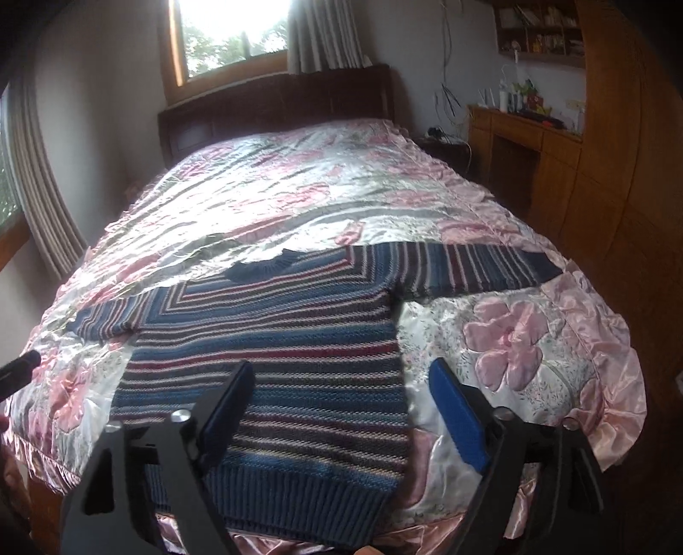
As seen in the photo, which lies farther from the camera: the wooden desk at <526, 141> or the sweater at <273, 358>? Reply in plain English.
I think the wooden desk.
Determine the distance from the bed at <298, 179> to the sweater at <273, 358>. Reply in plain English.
That's roughly 838 millimetres.
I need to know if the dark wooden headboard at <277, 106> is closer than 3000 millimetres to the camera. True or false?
true
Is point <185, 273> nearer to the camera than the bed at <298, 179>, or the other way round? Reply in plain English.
It looks like point <185, 273> is nearer.
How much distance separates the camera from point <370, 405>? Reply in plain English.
The depth is 305 millimetres.
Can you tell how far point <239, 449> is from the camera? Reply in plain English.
Estimated at 277 millimetres.
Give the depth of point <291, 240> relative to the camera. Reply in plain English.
It's roughly 674 millimetres from the lens.
